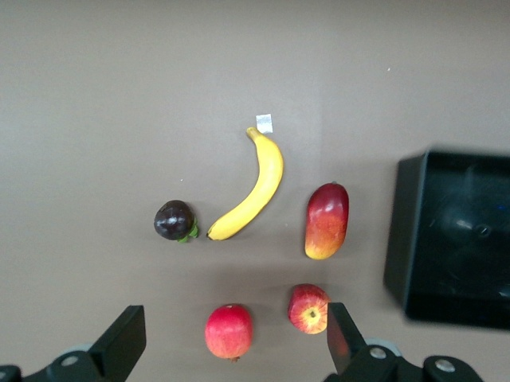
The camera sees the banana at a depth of 47.2 cm.
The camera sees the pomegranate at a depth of 46.6 cm.
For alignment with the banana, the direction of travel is right.
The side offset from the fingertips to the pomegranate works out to 3.3 cm left.
